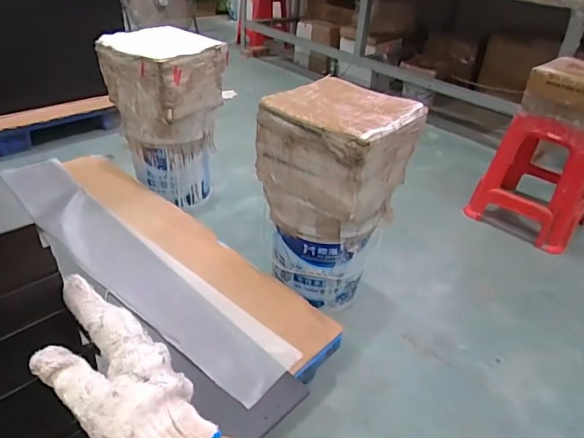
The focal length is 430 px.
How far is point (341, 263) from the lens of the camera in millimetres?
1207

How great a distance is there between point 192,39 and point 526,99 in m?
1.33

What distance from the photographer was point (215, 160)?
2192 mm

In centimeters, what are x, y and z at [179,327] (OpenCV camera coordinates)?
(-25.4, 24.4, 97.9)

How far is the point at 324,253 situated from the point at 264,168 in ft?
0.91

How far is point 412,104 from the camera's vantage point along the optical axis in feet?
3.62

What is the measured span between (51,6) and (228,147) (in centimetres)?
103.8

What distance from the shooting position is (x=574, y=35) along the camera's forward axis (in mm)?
2196

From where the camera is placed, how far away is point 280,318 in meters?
1.07

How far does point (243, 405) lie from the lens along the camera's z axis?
843 millimetres

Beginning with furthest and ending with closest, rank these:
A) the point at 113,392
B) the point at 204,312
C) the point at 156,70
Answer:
1. the point at 156,70
2. the point at 204,312
3. the point at 113,392

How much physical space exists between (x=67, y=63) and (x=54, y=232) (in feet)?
4.03

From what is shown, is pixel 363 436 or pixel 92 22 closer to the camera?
pixel 363 436

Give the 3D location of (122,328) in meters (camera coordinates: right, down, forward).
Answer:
(-0.124, 0.081, 0.319)

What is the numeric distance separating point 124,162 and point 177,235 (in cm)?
100.3

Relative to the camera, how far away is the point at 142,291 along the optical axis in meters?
1.06

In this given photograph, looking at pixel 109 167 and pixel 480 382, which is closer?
pixel 480 382

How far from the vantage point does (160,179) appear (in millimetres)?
1622

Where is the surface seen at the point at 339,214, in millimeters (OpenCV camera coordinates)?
(114, -10, 1033)

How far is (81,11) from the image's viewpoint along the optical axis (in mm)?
2087

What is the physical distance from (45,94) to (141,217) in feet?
3.55

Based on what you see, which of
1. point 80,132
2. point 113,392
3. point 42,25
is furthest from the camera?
point 80,132

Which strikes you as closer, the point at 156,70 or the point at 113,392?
the point at 113,392
